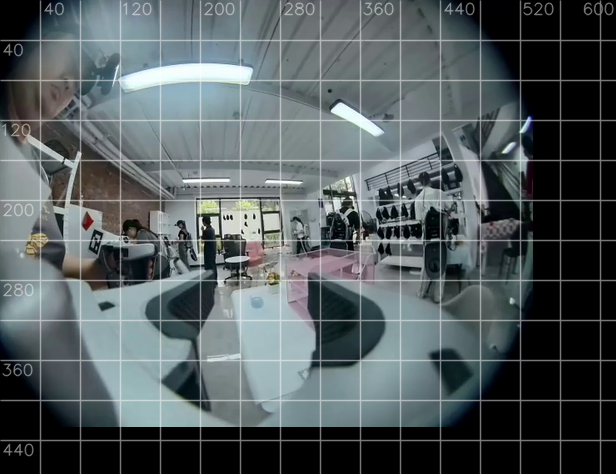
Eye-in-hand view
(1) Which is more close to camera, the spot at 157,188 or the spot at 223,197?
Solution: the spot at 157,188
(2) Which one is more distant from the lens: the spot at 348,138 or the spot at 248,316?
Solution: the spot at 348,138
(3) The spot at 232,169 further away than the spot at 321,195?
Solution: nope
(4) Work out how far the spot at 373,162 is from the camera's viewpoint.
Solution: approx. 2.67 m
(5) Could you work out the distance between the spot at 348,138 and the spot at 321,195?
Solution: approx. 3.70 m
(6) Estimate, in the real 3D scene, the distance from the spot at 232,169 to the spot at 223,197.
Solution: approx. 2.02 m
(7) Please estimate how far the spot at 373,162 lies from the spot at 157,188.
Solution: approx. 5.98 m
